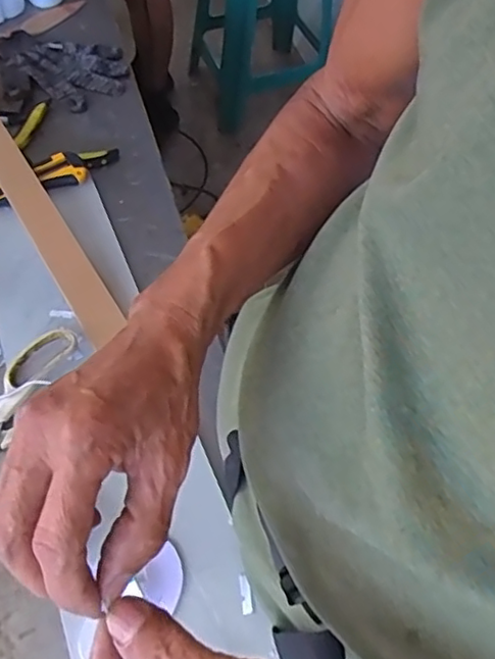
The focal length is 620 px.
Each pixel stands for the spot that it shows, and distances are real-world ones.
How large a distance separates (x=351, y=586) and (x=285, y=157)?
24.1 centimetres

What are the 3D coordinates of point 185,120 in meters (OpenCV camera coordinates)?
(-0.196, -0.659, 1.845)

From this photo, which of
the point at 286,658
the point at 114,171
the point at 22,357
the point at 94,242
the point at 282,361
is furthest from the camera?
the point at 114,171

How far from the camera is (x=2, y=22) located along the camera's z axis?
0.832 meters

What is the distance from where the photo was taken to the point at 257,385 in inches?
14.38

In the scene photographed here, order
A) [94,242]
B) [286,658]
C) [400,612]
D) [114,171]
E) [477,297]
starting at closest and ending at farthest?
[477,297], [400,612], [286,658], [94,242], [114,171]

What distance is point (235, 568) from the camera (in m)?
0.493

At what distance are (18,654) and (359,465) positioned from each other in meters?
0.308

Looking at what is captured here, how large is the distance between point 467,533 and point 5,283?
0.481 m

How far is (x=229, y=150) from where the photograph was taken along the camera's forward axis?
1722 millimetres

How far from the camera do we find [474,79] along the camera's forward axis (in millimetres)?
228

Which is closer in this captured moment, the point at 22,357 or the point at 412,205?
the point at 412,205

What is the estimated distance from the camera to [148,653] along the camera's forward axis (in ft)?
0.882

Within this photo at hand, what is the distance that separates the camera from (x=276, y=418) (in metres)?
0.341

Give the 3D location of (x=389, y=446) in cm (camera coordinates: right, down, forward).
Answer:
(6.0, 4.8, 28.2)

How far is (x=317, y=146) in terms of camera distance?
15.59 inches

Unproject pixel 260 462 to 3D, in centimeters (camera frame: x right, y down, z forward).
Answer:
(0.6, 7.0, 35.4)

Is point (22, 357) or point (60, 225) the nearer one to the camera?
point (22, 357)

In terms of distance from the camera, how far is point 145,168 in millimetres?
703

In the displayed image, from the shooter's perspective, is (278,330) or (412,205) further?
(278,330)

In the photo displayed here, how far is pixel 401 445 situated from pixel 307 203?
0.174 metres

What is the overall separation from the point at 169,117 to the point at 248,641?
160.5 cm

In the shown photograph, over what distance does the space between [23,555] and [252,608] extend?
25.4 centimetres
